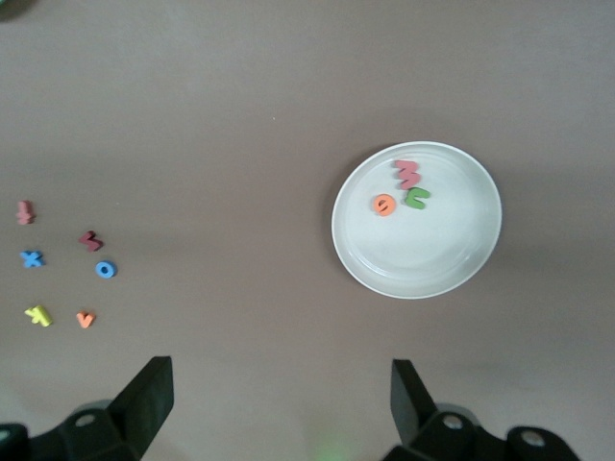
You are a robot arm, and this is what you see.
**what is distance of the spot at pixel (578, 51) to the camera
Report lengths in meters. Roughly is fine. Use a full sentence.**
Seen from the camera, the spot at pixel (578, 51) lies at a depth of 0.39 meters.

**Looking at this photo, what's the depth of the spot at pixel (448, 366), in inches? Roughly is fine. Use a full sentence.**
The camera sees the spot at pixel (448, 366) at a depth of 21 inches.

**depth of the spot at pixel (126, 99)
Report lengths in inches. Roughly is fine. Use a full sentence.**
The estimated depth of the spot at pixel (126, 99) from the camera is 18 inches.

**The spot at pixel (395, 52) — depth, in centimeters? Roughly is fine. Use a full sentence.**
The range from the camera to the spot at pixel (395, 52) is 40 centimeters.

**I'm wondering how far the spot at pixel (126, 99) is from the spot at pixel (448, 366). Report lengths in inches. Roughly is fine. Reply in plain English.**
Straight-line distance, the spot at pixel (448, 366) to the spot at pixel (126, 99): 22 inches.

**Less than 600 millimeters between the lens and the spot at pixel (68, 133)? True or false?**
True

